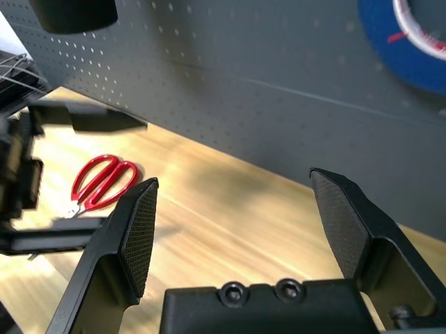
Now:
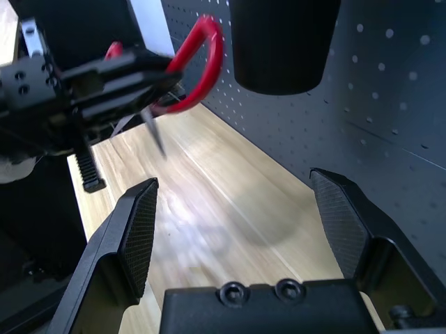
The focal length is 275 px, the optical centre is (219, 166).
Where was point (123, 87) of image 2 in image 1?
out of view
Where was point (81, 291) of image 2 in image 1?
on the gripper
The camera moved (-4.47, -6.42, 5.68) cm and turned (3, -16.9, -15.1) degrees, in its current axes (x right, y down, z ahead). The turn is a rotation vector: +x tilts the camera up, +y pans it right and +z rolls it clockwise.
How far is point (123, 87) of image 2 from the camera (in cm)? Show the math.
Same point in image 1: out of view, so can't triangulate
Depth ≈ 19.2 cm
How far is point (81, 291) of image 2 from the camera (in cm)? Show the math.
Same point in image 1: it moves with the camera, so can't triangulate
Depth ≈ 6.9 cm
